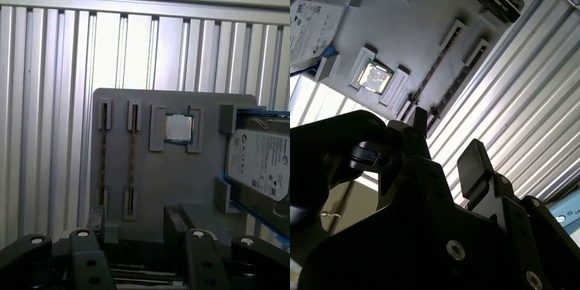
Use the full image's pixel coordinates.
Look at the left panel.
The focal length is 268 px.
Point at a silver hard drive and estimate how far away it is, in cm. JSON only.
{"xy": [260, 161], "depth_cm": 26.0}
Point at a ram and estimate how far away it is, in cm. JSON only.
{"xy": [132, 161], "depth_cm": 33.5}
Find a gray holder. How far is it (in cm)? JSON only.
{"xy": [169, 181], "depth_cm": 34.0}
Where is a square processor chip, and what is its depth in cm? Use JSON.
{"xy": [178, 129], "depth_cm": 32.7}
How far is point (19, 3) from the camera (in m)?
0.329
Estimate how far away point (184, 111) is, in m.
0.331
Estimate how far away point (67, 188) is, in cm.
34.9
